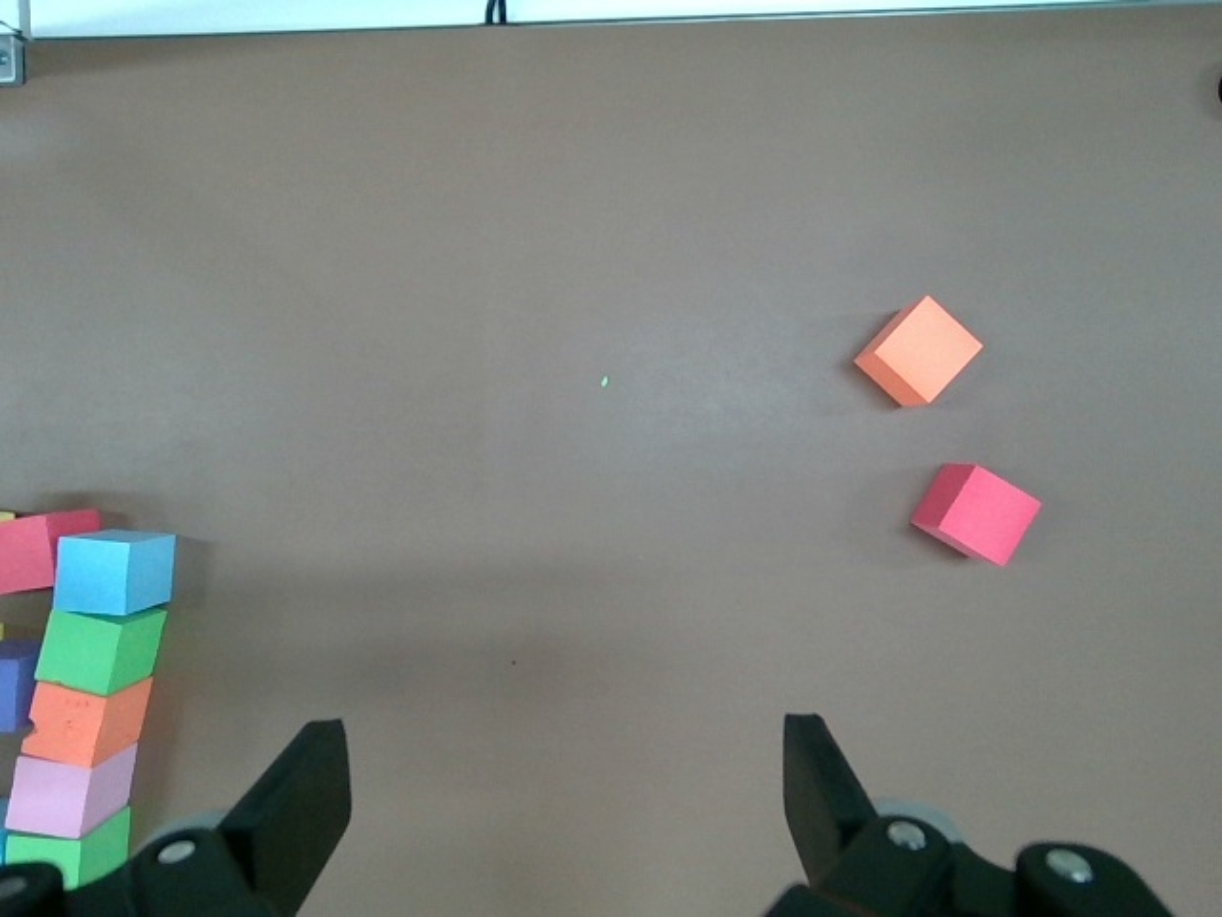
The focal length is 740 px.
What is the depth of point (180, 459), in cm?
65.1
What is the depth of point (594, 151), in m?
0.642
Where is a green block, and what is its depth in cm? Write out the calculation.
Position in the image: (96, 654)
Edges: (100, 615), (102, 693)
Apparent size = √((102 - 100)² + (693 - 615)²) = 78 px
True size ≈ 6.3 cm
Depth = focal length × true size / apparent size = 740 × 6.3 / 78 = 59.8 cm
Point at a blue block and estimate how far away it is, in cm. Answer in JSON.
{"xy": [111, 572], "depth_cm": 58.9}
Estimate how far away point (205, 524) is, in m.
0.652
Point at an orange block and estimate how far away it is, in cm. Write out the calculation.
Position in the image: (923, 348)
Edges: (885, 388), (951, 317)
Apparent size = √((951 - 885)² + (388 - 317)²) = 97 px
True size ≈ 7.4 cm
Depth = focal length × true size / apparent size = 740 × 7.4 / 97 = 56.5 cm
